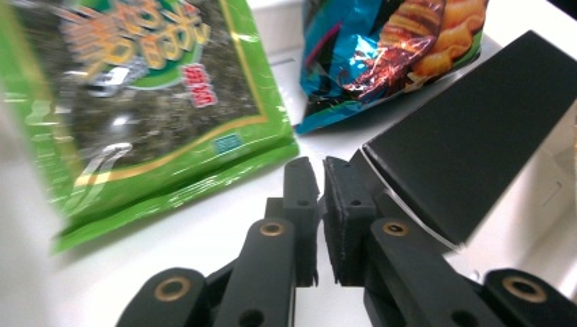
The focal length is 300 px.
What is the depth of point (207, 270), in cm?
12.6
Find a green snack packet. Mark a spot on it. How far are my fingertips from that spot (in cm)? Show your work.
Where the fingertips would meet: pixel (314, 183), depth ≈ 11.4 cm
Green snack packet: pixel (149, 102), depth ≈ 12.7 cm
Forward = object depth - fingertip depth = 12.7 - 11.4 = 1.3 cm
Right of the fingertips ≈ -7.0 cm
Down from the fingertips ≈ -3.4 cm
Distance = √(forward² + right² + down²) = √(1.3² + (-7.0)² + (-3.4)²) = 7.9 cm
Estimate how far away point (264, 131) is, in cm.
14.8
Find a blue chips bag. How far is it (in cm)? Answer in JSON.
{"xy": [380, 47], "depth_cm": 15.2}
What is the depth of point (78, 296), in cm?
11.1
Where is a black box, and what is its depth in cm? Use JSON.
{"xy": [476, 136], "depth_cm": 12.6}
